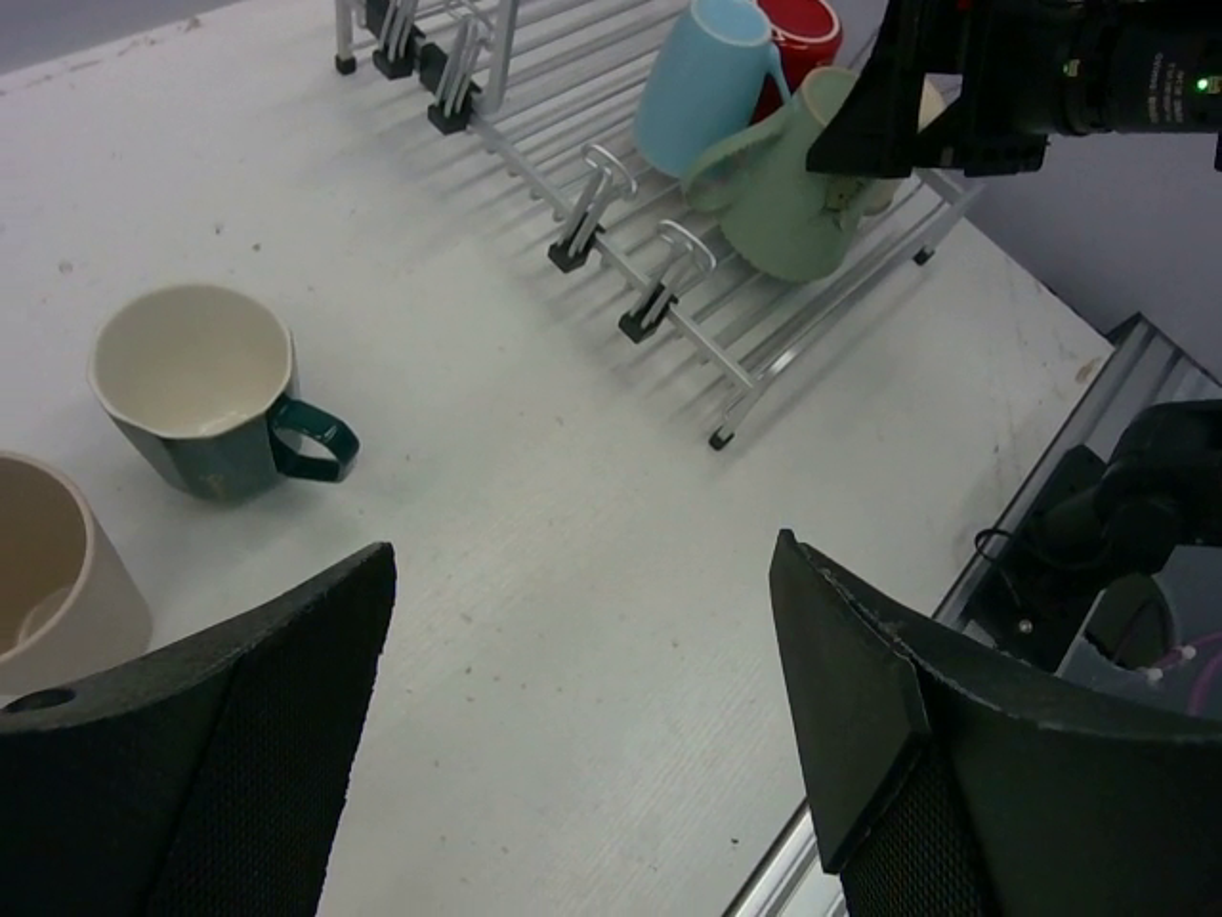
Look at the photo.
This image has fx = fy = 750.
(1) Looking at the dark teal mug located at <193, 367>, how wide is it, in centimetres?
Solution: 7.9 centimetres.
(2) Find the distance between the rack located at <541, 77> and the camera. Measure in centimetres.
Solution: 63.1 centimetres.
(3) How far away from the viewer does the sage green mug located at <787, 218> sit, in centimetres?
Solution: 50.0 centimetres.
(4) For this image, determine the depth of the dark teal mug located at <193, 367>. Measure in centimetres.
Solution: 36.3 centimetres.
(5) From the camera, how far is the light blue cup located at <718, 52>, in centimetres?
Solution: 47.5 centimetres.
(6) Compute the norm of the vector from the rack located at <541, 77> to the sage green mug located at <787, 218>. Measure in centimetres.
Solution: 27.7 centimetres.
